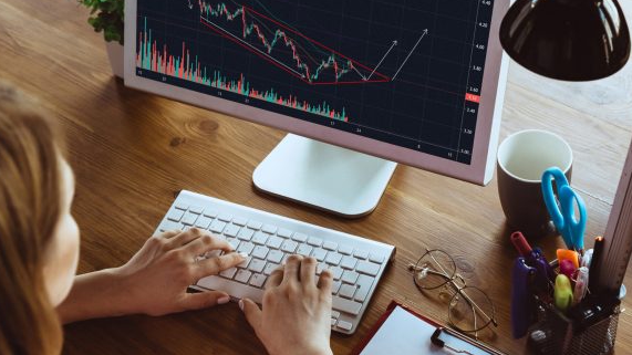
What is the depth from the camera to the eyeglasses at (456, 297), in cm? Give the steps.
Edges: (421, 254), (493, 338)
Actual span across the view ≈ 13.7 cm
Span in the image = √((493 − 421)² + (338 − 254)²) = 111 px
Focal length ≈ 880 px
Depth = focal length × actual span ÷ span in the image = 880 × 13.7 ÷ 111 = 108.6 cm
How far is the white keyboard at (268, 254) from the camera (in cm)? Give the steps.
Edges: (157, 225), (375, 291)
Actual span across the view ≈ 28.9 cm
Span in the image = √((375 − 157)² + (291 − 225)²) = 228 px
Depth = focal length × actual span ÷ span in the image = 880 × 28.9 ÷ 228 = 111.5 cm
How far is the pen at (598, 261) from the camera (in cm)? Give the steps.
Edges: (599, 236), (593, 292)
Actual span across the view ≈ 6.2 cm
Span in the image = √((599 − 593)² + (292 − 236)²) = 56 px
Depth = focal length × actual span ÷ span in the image = 880 × 6.2 ÷ 56 = 97.4 cm
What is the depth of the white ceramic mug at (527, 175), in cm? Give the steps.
Edges: (534, 129), (534, 237)
Actual span across the view ≈ 14.1 cm
Span in the image = 237 − 129 = 108 px
Depth = focal length × actual span ÷ span in the image = 880 × 14.1 ÷ 108 = 114.9 cm
